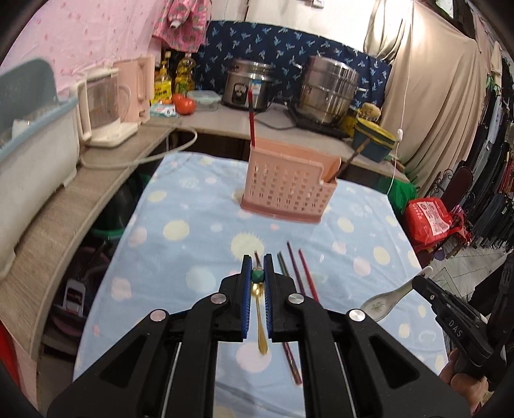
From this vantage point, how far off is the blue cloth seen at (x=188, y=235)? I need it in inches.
about 14.0in
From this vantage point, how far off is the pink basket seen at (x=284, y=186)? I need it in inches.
about 15.1in
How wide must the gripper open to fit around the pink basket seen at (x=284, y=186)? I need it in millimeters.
about 181mm
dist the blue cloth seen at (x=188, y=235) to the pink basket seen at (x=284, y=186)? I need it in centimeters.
about 20.8cm
